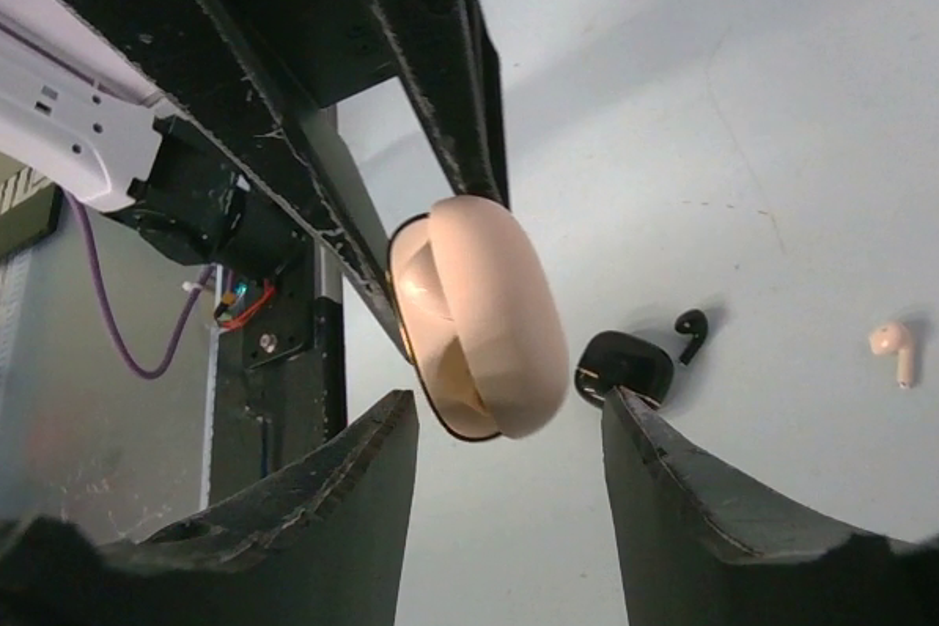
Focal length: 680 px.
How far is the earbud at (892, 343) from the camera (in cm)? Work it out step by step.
Actual span ≈ 2.5 cm
Endpoints: (879, 327), (913, 368)
Span in the image = √((913 - 879)² + (368 - 327)²) = 53 px
Distance = focal length · actual span / span in the image = 680 · 2.5 / 53 = 32.1 cm
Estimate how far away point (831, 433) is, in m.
0.33
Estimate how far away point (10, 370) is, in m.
0.75
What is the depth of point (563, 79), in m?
0.49
